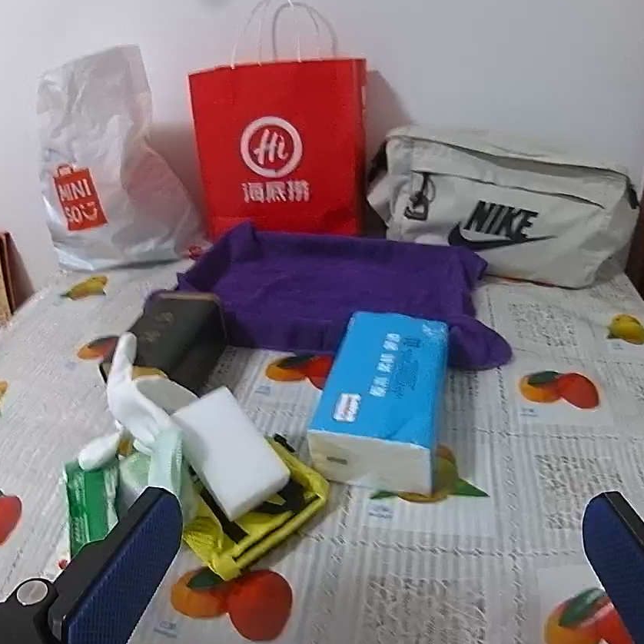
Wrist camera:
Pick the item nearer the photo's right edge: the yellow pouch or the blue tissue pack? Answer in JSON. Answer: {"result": "the blue tissue pack"}
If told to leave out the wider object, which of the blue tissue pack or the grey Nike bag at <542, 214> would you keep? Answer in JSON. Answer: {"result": "the blue tissue pack"}
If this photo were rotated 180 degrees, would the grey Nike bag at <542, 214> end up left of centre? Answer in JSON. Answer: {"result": "yes"}
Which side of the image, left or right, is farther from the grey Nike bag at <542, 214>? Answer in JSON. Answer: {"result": "left"}
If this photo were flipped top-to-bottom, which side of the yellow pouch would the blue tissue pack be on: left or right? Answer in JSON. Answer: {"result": "right"}
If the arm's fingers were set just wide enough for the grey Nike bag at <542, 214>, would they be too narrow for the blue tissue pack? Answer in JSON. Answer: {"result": "no"}
